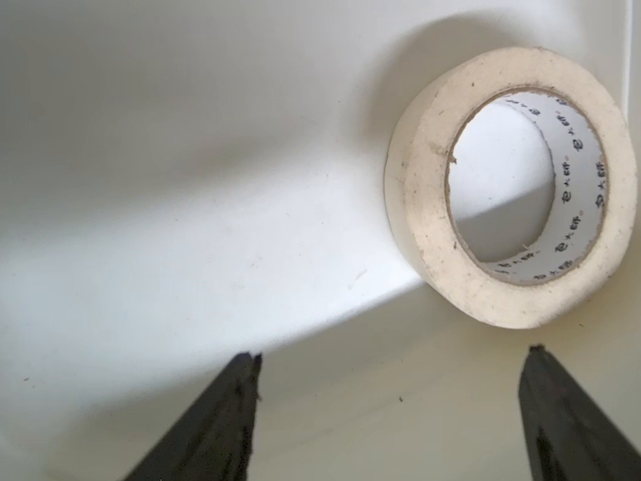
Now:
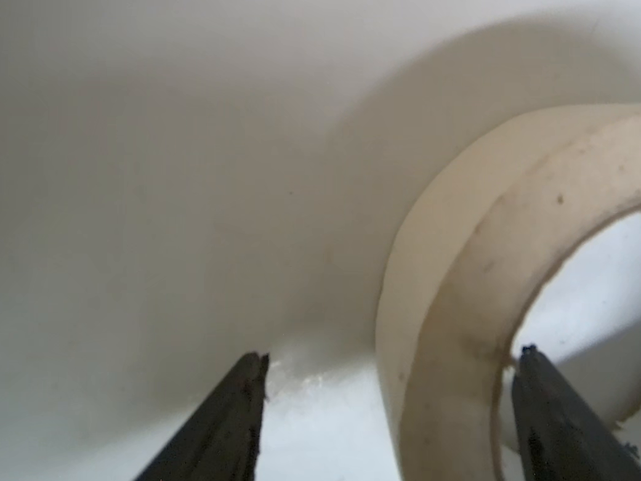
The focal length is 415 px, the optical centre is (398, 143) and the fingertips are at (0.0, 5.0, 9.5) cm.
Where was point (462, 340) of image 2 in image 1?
[430, 145]
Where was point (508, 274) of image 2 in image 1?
[450, 116]
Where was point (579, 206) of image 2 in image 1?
[481, 88]
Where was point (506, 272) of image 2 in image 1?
[449, 115]
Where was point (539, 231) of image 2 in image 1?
[464, 98]
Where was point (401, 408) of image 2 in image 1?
[403, 176]
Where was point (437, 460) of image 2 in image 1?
[420, 200]
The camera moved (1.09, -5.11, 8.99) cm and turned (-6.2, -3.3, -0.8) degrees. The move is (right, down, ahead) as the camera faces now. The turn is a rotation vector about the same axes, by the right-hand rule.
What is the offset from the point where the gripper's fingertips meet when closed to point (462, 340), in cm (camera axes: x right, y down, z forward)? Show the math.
In image 1: (430, 145)
Lens distortion: small
Corrected for the turn = (430, 145) rotated by (6.2, 3.3, 0.8) degrees = (455, 100)
Shift in y = 100 - 340 = -240 px
Pixels from centre = 100 - 143 = -43 px
Depth = (focal length * move down - pixels from centre * move ahead) / shift = (415 * (-5.11) - (-43) * 8.99) / (-240) = (-2120.65 - (-386.57)) / (-240) = -1734.08 / (-240) = 7.2 cm
Right of the camera: about 1.1 cm
Down from the camera: about 3.2 cm
From the fingertips = (right, down, depth) - fingertips = (1.1, 3.2, 7.2) - (0.0, 5.0, 9.5) = (1.1, -1.8, -2.3) cm
Would the fingertips close on that exact spot? no
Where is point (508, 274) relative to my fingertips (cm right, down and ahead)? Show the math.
In image 1: (450, 116)
Lens distortion: small
Corrected for the turn = (450, 116) rotated by (6.2, 3.3, 0.8) degrees = (476, 71)
Shift in y = 71 - 274 = -203 px
Pixels from centre = 71 - 143 = -72 px
Depth = (focal length * move down - pixels from centre * move ahead) / shift = (415 * (-5.11) - (-72) * 8.99) / (-203) = (-2120.65 - (-647.28)) / (-203) = -1473.37 / (-203) = 7.3 cm
Right of the camera: about 1.9 cm
Down from the camera: about 2.1 cm
From the fingertips = (right, down, depth) - fingertips = (1.9, 2.1, 7.3) - (0.0, 5.0, 9.5) = (1.9, -2.9, -2.2) cm
Would the fingertips close on that exact spot? no
